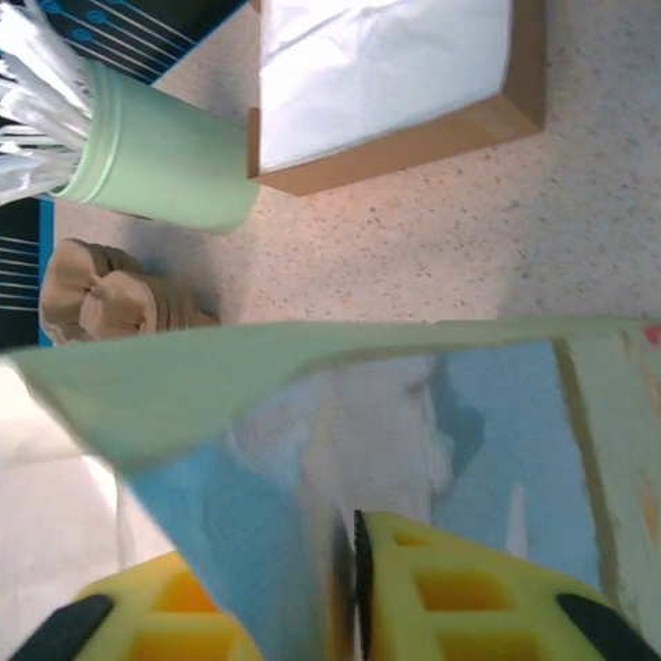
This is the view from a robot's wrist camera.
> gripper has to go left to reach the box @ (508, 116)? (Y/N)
N
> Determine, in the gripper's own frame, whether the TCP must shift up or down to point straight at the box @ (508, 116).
up
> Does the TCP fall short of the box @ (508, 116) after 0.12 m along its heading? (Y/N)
Y
